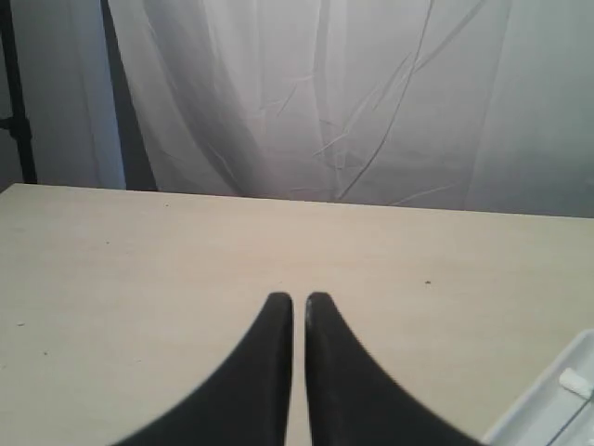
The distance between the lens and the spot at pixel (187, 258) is 57.9 cm.
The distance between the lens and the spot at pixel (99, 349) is 43.8 cm.
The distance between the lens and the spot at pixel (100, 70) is 94.0 cm.
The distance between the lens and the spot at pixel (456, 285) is 56.2 cm.
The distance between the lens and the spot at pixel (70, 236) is 60.9 cm.
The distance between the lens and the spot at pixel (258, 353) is 8.5 cm.
